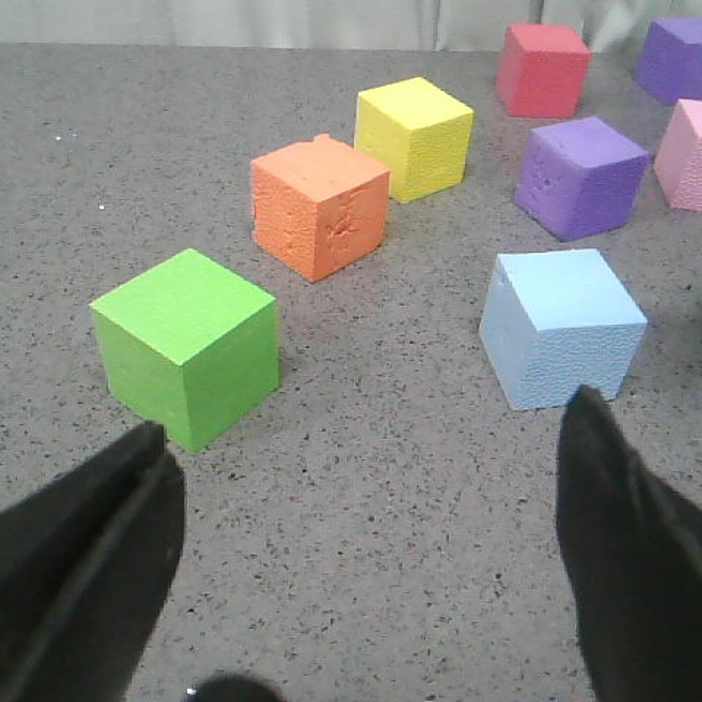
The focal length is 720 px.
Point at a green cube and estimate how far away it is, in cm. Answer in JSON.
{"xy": [189, 329], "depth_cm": 32.1}
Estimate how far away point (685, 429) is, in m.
0.384
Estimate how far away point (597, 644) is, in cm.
10.0
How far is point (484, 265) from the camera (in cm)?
47.7
